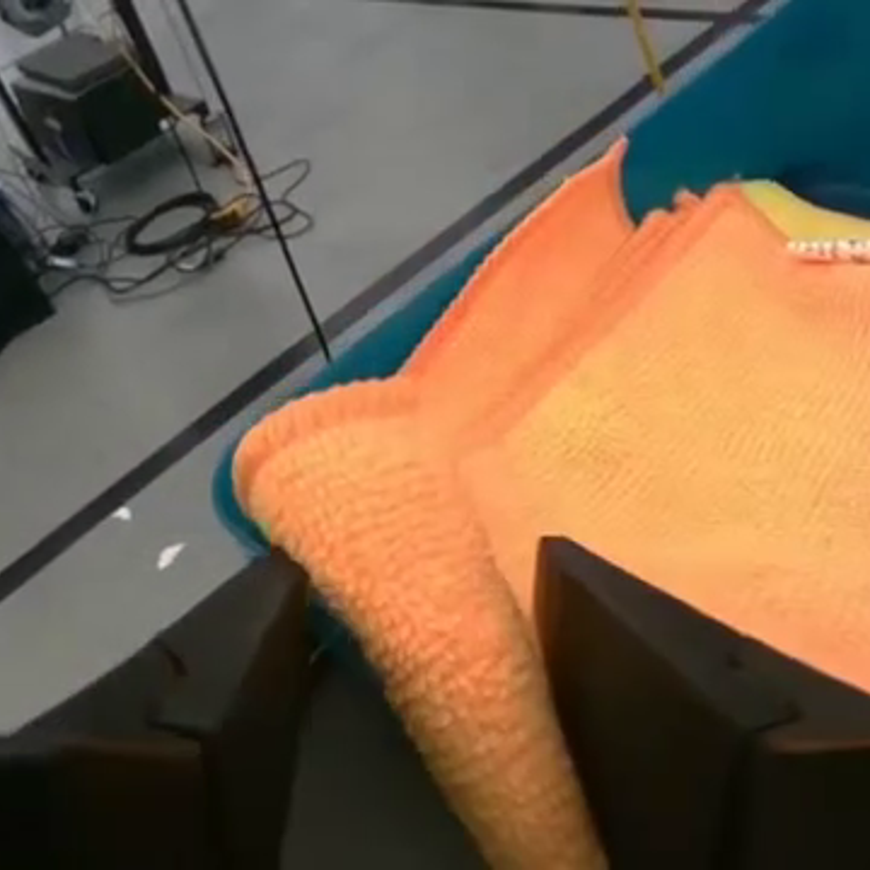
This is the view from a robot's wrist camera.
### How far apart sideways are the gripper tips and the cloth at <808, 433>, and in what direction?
right: 9.1 centimetres

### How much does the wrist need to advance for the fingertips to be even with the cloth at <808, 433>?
6.7 centimetres

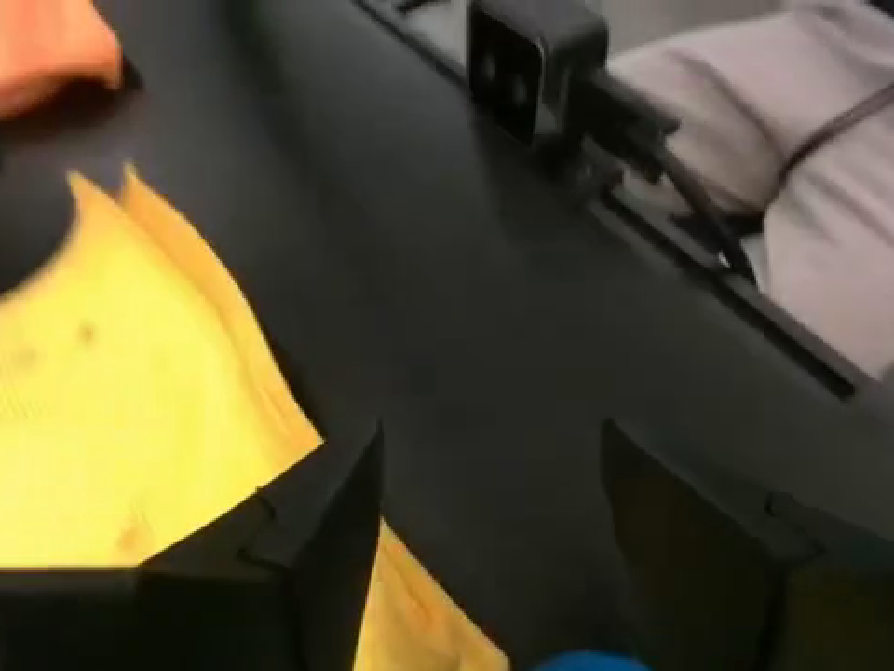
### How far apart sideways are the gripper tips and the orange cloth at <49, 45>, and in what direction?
left: 20.3 centimetres

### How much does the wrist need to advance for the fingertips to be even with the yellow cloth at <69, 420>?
7.3 centimetres

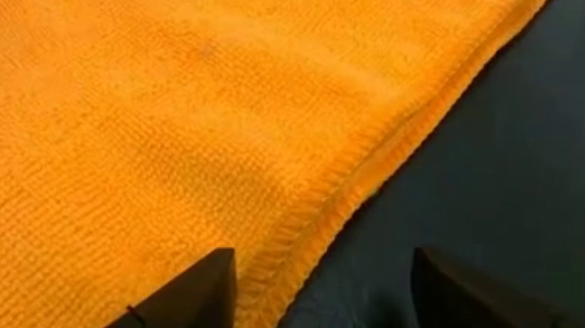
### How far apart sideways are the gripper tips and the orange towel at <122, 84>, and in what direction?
left: 5.1 centimetres

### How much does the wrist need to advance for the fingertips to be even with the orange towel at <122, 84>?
4.0 centimetres

